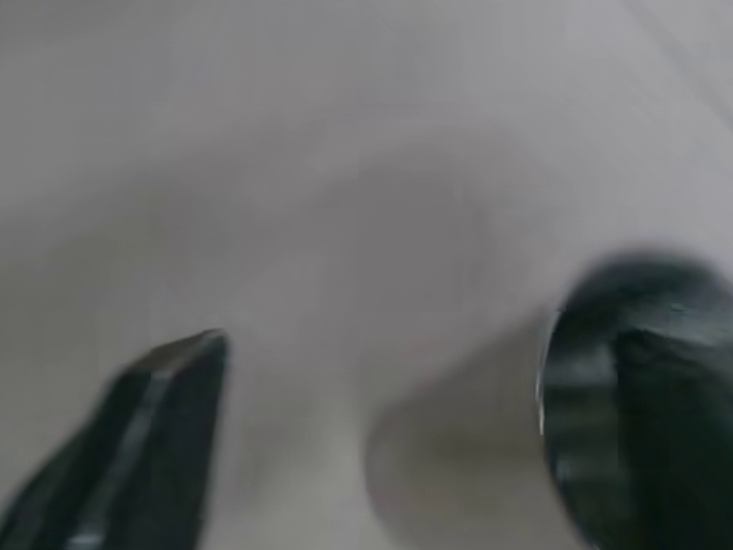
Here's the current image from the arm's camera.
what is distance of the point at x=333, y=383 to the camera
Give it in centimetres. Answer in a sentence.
By my estimate, the point at x=333, y=383 is 16.0 cm from the camera.

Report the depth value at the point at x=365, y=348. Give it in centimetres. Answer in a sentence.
The estimated depth of the point at x=365, y=348 from the camera is 16.8 cm.

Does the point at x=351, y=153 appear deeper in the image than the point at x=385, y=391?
yes

